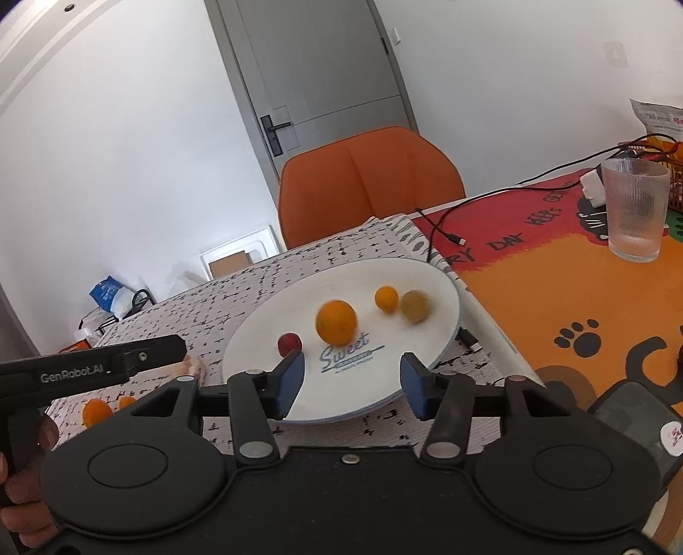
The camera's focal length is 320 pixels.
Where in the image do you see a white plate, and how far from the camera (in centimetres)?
273,325, 30.9 centimetres

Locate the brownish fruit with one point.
415,306

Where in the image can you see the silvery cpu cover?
I can't see the silvery cpu cover here.

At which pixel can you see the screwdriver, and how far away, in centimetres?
This photo doesn't show any screwdriver.

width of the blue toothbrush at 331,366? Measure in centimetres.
I don't see a blue toothbrush.

